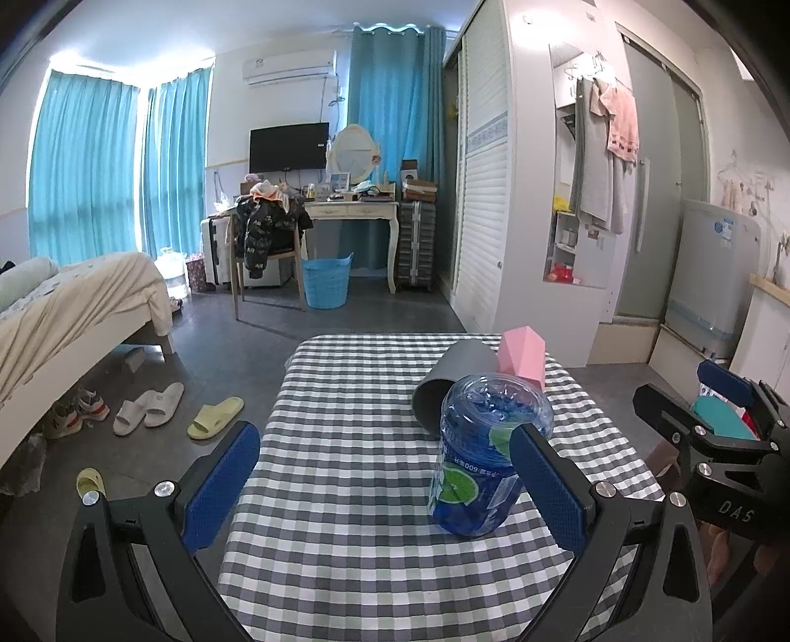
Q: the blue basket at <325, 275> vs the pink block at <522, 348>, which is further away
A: The blue basket lies farther out.
